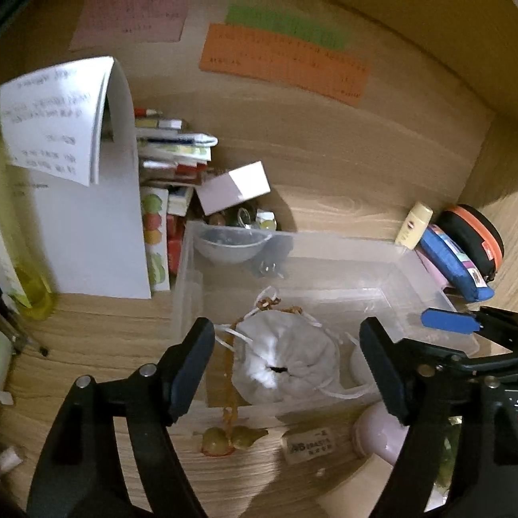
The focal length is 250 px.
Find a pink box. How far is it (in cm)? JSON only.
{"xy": [234, 187], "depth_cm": 23.4}
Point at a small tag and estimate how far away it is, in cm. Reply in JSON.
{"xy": [308, 444], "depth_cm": 14.2}
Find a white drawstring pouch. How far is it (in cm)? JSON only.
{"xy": [288, 359], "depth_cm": 13.4}
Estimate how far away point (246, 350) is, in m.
0.137
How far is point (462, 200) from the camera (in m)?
0.424
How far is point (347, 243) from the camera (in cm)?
25.7
